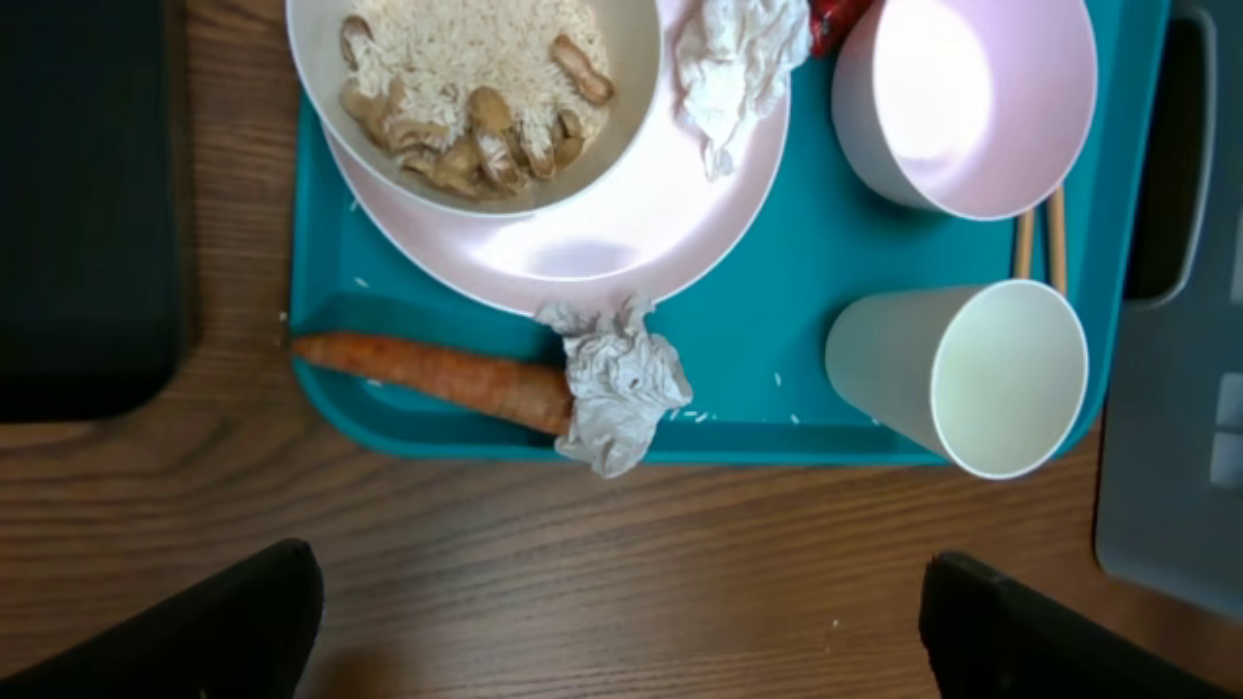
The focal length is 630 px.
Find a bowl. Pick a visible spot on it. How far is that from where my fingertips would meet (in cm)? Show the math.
Where the fingertips would meet: at (617, 574), depth ≈ 9.5 cm
Bowl: at (964, 78), depth ≈ 30.9 cm
Ahead = object depth − fingertip depth = 30.9 − 9.5 = 21.4 cm
Right of the fingertips ≈ 16.9 cm
Down from the fingertips ≈ -16.8 cm
Straight-line distance = √(ahead² + right² + down²) = √(21.4² + 16.9² + (-16.8)²) = 32.0 cm
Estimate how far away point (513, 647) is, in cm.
28.4
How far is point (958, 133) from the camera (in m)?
0.31
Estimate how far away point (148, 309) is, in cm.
22.6
